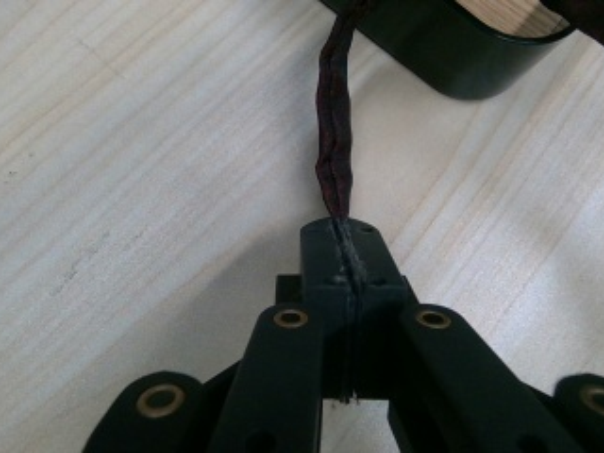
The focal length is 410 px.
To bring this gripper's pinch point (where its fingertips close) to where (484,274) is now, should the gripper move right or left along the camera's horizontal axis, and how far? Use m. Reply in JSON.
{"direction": "right", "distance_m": 0.043}

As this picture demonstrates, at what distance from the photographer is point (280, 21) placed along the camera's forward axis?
128 millimetres

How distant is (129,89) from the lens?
0.396ft

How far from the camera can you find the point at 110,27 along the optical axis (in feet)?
0.407

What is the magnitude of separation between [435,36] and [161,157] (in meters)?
0.083

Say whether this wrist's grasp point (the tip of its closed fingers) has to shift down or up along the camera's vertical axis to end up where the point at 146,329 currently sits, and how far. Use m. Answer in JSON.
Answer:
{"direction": "down", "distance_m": 0.020}

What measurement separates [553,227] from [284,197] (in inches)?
3.18

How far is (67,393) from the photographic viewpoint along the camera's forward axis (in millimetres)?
104

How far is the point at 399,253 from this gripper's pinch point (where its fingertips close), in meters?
0.019

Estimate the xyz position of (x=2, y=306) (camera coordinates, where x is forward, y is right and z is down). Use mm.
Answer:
(107, -79, 21)

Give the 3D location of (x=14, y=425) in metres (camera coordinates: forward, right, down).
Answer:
(0.102, -0.073, 0.050)

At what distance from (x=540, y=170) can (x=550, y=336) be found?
49 millimetres

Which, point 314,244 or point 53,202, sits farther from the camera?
point 53,202

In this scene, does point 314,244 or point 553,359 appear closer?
point 314,244

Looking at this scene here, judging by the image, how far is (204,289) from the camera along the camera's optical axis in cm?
11.1

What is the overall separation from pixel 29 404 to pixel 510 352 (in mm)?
129

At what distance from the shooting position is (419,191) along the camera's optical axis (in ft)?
0.396

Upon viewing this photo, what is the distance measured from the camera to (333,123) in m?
0.093

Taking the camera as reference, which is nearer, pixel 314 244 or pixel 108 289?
pixel 314 244

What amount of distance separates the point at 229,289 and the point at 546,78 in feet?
0.392

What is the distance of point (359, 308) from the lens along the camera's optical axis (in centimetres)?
7.7

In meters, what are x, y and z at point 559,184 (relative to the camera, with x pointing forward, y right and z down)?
(0.124, 0.078, -0.013)

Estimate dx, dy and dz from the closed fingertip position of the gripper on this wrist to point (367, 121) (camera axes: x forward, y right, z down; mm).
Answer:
(10, 11, -39)

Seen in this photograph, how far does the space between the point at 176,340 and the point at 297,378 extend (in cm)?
6.0

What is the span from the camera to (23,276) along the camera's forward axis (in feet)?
0.358
